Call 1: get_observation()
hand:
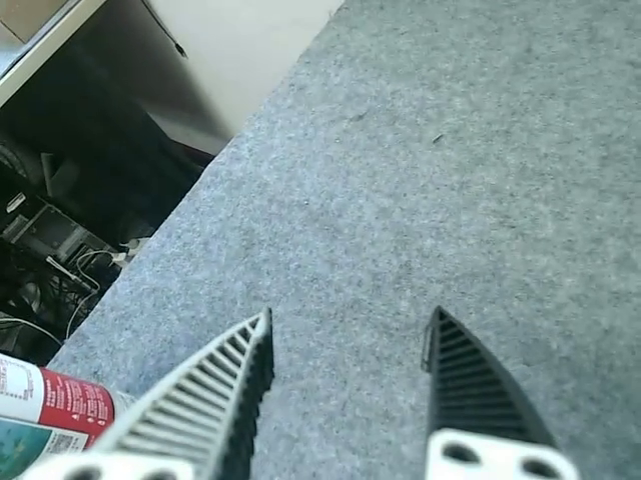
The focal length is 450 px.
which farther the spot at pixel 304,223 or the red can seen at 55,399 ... The spot at pixel 304,223.
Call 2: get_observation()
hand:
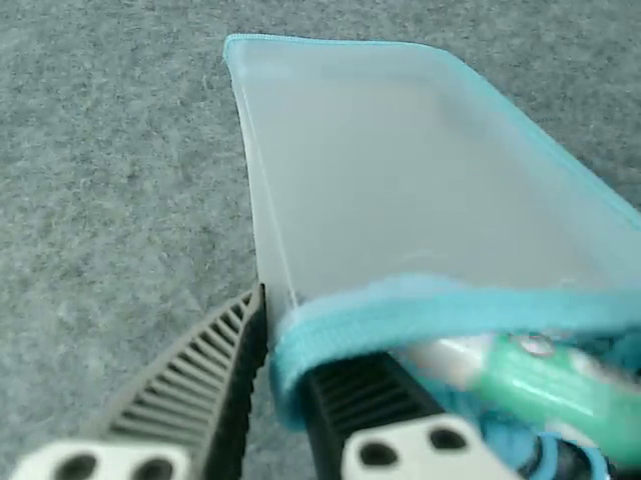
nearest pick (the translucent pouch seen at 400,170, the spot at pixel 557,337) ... The spot at pixel 557,337.
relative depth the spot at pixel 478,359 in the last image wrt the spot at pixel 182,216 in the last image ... -9cm.
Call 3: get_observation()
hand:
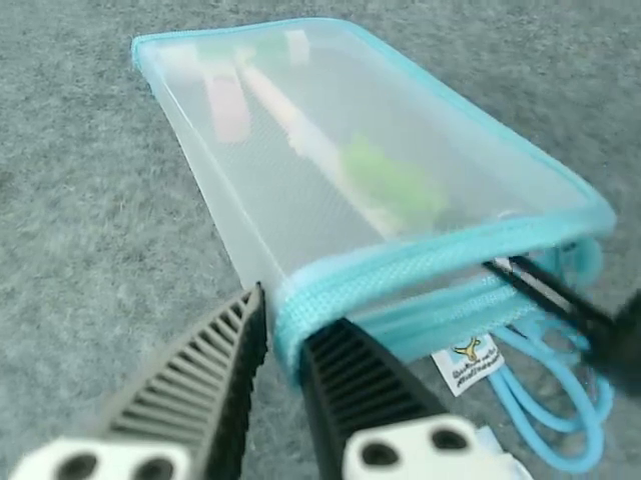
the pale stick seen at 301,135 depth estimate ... 20cm.
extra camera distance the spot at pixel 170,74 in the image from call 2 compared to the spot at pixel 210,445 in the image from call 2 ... 15cm.
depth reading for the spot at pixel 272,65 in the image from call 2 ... 23cm.
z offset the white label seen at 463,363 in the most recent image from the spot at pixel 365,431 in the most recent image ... 9cm.
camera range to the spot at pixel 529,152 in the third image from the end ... 27cm.
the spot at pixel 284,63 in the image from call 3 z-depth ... 23cm.
